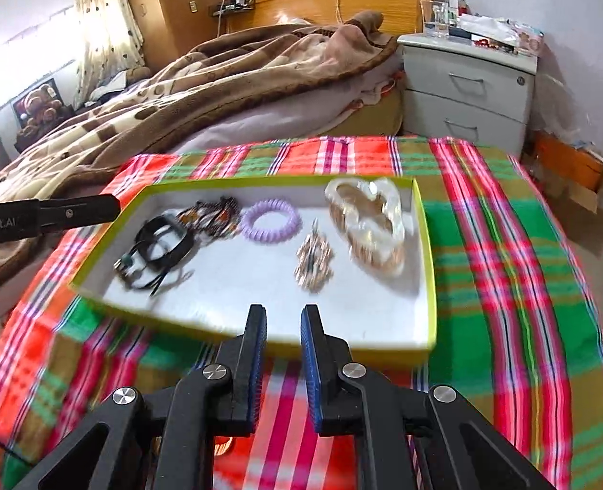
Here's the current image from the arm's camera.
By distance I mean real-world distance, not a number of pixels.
Tell me how far it is between the spot at [292, 327] and the spot at [479, 396]. A rough figure will do. Tell me briefly. Around 0.13 m, point to point.
which one is more distant the spot at [426, 119] or the spot at [370, 325]
Answer in a sentence. The more distant is the spot at [426, 119].
Assess if the spot at [472, 252] is at a larger distance from the camera than the spot at [512, 377]. yes
Distance of the spot at [426, 119] relative to the spot at [370, 325]? A rough figure will do. Tell me briefly. Approximately 0.79 m.
depth from camera for the spot at [277, 264]
A rough figure will do. Tell me briefly. Somewhere near 0.22 m.
Compute the depth of the spot at [479, 396] in camera coordinates. A rough figure will do. Answer in a sentence. That's 0.13 m.
Does the gap between the lens and the spot at [292, 327] exceed 0.1 m? yes
